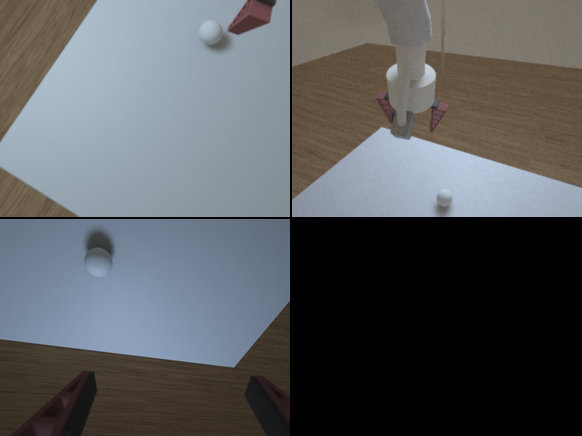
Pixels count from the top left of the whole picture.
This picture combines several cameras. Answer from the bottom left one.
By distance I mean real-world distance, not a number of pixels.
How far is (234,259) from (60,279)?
30.5 cm

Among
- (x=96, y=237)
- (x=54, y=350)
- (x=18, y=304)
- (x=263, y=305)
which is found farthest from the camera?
(x=54, y=350)

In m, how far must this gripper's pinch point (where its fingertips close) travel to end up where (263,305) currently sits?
0.381

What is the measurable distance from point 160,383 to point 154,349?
1826 mm

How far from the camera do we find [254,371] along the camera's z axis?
215.4cm

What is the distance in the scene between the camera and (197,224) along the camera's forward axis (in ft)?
0.925

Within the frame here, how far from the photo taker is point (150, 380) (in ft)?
6.917

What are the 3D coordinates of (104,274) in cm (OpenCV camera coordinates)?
(-6.3, -8.2, 28.5)

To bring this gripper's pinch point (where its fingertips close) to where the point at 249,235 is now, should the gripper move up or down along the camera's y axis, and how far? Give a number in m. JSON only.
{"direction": "up", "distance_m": 0.178}

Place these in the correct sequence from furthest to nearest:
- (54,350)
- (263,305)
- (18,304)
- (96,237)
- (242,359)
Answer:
(242,359) → (54,350) → (263,305) → (18,304) → (96,237)

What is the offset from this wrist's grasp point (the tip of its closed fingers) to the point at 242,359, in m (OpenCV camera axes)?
(1.044, 0.321, 1.899)

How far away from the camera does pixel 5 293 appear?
0.328 meters

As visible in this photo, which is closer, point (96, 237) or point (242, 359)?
point (96, 237)

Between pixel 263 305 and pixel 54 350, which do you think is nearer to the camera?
pixel 263 305

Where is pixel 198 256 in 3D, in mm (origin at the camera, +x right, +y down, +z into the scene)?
(92, -121, 313)

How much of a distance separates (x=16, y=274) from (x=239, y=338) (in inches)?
18.84

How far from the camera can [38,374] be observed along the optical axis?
6.238ft

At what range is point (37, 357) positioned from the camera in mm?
1751

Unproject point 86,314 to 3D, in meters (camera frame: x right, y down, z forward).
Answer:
(-0.117, -0.026, 0.369)

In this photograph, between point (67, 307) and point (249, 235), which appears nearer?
point (249, 235)

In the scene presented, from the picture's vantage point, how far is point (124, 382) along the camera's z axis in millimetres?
2087

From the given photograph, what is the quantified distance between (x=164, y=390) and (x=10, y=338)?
81.49 inches

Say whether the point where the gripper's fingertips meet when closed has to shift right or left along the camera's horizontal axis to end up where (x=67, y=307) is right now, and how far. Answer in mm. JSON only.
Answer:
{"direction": "left", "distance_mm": 162}

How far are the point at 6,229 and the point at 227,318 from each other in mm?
421

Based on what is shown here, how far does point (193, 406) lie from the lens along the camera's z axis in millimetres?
2554

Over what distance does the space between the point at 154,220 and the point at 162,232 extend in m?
0.020

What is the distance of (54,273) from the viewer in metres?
0.313
